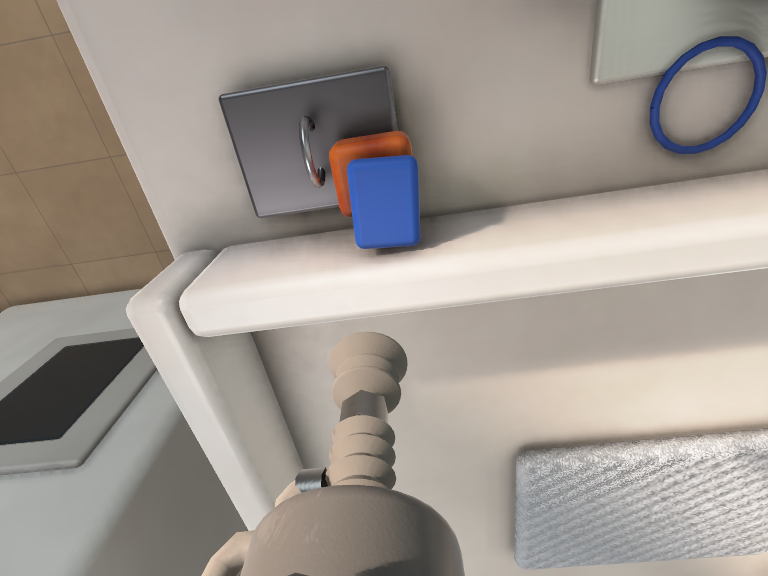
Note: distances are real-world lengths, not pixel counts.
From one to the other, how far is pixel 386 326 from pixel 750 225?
275 mm

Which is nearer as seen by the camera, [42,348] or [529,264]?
[529,264]

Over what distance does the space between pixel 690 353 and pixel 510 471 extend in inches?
9.58

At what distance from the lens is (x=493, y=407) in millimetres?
431

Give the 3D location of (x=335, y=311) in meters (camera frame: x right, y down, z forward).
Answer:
(-0.033, 0.016, 0.264)

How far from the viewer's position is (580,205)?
295mm

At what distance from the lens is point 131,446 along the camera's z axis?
71.9cm

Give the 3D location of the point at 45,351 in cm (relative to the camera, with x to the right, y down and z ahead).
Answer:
(-93.0, 17.4, 105.4)

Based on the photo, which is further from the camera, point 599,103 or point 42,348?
point 42,348

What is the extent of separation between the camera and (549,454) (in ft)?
1.461

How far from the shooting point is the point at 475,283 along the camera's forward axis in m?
0.253

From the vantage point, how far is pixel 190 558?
2.539 ft

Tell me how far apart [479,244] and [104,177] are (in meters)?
1.383

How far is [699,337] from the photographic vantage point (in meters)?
0.382

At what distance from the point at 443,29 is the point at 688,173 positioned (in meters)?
0.223

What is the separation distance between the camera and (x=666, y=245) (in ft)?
0.785

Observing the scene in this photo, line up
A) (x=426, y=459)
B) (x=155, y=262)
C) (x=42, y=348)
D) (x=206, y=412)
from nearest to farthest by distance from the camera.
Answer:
(x=206, y=412)
(x=426, y=459)
(x=42, y=348)
(x=155, y=262)

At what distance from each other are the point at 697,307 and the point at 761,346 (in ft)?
0.308

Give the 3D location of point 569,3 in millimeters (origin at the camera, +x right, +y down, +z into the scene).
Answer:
(122, -188, 253)

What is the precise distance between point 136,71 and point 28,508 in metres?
0.752

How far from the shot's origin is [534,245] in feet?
0.815

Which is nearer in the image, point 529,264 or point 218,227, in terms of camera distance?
point 529,264

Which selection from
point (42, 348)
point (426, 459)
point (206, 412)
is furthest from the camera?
point (42, 348)
